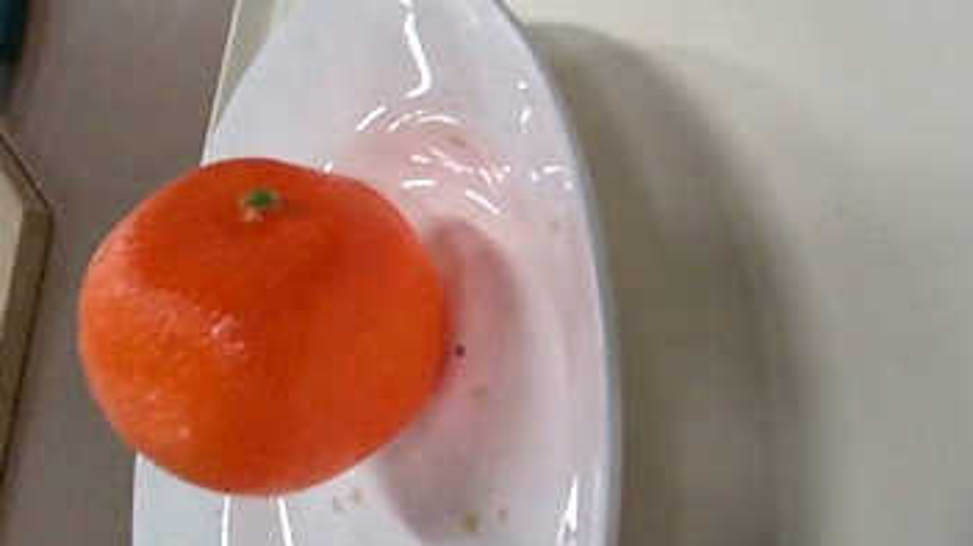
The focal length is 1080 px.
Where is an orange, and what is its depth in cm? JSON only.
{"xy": [261, 328], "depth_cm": 20.1}
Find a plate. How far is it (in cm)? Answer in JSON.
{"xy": [522, 453], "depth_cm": 21.9}
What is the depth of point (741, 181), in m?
0.193
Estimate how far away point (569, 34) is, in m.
0.241
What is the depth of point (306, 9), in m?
0.262
